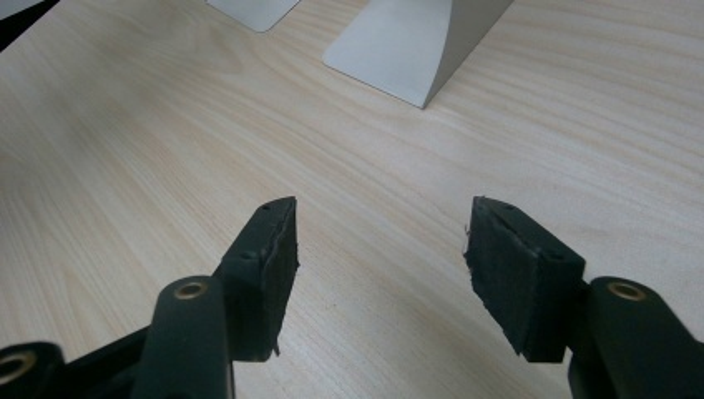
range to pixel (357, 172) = 19.2cm
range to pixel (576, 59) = 18.3cm
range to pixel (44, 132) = 29.5cm
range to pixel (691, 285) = 13.2cm
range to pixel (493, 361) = 14.0cm
